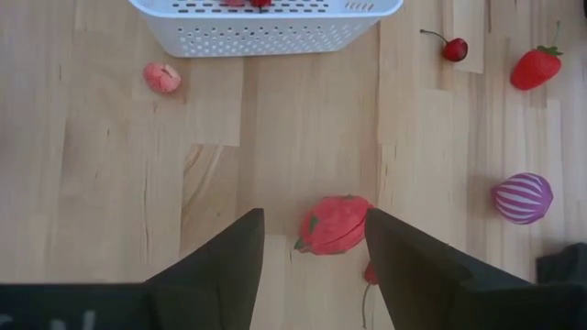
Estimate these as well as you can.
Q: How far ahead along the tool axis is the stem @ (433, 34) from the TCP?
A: The stem @ (433, 34) is 26.2 centimetres ahead.
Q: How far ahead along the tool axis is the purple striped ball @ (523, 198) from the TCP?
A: The purple striped ball @ (523, 198) is 17.2 centimetres ahead.
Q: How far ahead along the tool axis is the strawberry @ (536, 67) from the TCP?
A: The strawberry @ (536, 67) is 25.1 centimetres ahead.
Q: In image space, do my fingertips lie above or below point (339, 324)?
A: The fingertips appear above point (339, 324) in the 2D image.
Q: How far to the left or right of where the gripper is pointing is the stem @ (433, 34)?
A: That's 14.6 centimetres to the right.
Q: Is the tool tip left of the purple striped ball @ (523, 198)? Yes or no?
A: yes
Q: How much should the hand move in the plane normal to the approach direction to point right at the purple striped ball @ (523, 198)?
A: In the tool frame, pointing the fingers straight at the purple striped ball @ (523, 198) calls for a shift of 22.3 centimetres to the right and 7.9 centimetres down.
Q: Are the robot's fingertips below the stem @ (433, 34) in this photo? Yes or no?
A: Yes.
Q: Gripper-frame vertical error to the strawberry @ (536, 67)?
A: The up/down offset of the strawberry @ (536, 67) from the tool axis, in the gripper frame, is 4.4 centimetres up.
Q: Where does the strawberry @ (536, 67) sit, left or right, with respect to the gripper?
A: Should be right.
